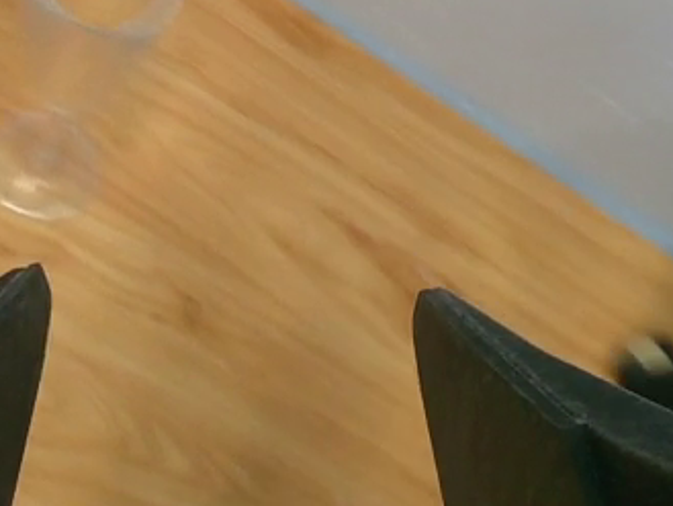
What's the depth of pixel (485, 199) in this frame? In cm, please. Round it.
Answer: Estimated at 60 cm.
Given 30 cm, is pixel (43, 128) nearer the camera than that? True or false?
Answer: False.
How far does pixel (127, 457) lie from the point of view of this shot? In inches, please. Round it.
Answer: Maybe 17 in.
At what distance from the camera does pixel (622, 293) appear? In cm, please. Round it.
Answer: Roughly 64 cm from the viewpoint.
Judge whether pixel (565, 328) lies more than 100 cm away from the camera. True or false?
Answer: False.
